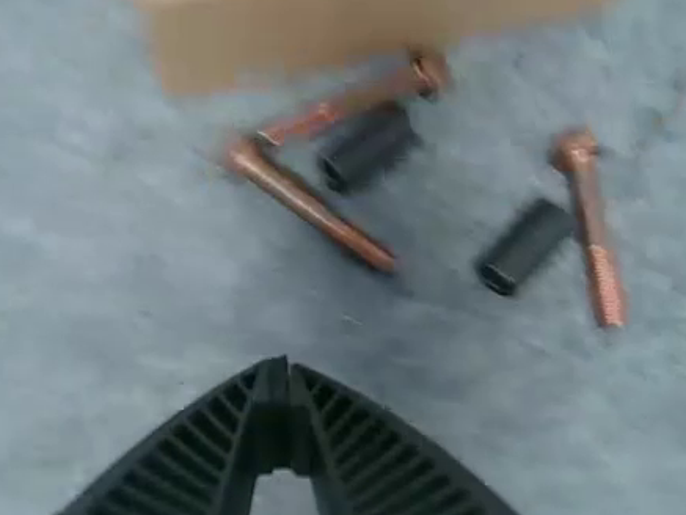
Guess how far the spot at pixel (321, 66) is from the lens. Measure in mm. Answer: 275 mm
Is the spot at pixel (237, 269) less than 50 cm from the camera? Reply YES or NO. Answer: YES
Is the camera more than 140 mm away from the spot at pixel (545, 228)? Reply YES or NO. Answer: YES
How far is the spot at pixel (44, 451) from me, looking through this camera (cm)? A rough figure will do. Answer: 23 cm
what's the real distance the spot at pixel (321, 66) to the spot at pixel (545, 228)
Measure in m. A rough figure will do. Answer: 0.11 m
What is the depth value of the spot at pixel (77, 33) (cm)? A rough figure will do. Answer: 28 cm
